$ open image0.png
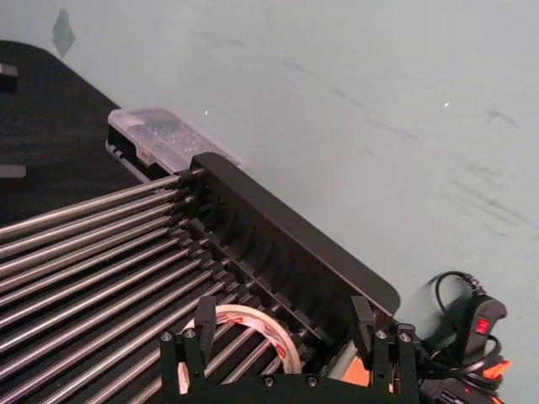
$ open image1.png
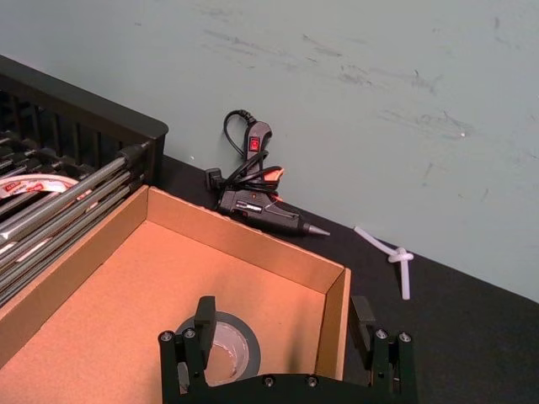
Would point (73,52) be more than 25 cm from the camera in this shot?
yes

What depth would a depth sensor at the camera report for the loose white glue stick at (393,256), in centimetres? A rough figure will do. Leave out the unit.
37

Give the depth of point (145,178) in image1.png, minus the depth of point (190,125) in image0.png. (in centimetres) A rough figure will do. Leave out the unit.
-15

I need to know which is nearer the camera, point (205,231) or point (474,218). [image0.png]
point (474,218)

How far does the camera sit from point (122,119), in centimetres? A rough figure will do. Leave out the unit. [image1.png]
29

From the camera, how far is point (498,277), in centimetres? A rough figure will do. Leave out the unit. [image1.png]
39

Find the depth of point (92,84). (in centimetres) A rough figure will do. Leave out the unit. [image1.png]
40

